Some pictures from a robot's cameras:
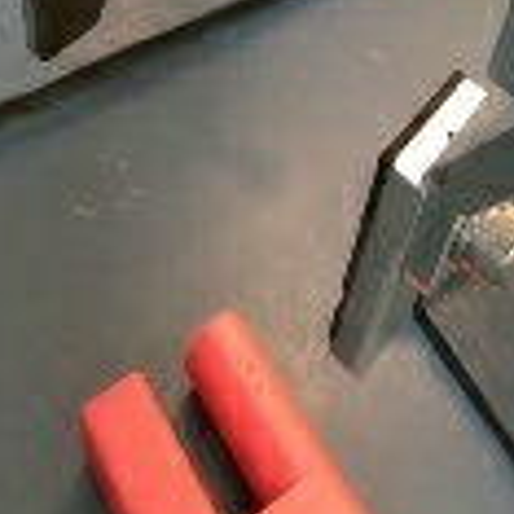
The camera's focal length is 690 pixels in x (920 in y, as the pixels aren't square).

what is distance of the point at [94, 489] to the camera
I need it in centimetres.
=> 21.9
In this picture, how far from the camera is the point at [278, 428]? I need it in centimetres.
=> 21.2
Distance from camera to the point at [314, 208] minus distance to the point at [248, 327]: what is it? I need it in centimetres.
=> 5.8
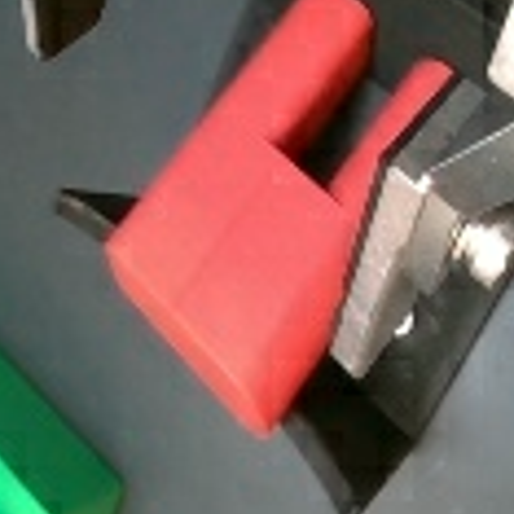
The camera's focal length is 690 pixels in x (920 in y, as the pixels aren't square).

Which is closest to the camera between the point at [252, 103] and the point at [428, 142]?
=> point at [428, 142]
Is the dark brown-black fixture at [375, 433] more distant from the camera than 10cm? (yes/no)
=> yes
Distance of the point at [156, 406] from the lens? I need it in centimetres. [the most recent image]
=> 29.4
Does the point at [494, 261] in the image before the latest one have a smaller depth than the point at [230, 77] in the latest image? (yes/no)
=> yes
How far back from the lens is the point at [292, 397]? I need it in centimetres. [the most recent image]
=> 19.6
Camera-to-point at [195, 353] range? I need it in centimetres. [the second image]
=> 19.7
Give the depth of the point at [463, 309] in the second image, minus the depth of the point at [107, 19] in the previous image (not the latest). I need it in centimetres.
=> -6.9
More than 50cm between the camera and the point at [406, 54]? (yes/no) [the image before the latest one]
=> no
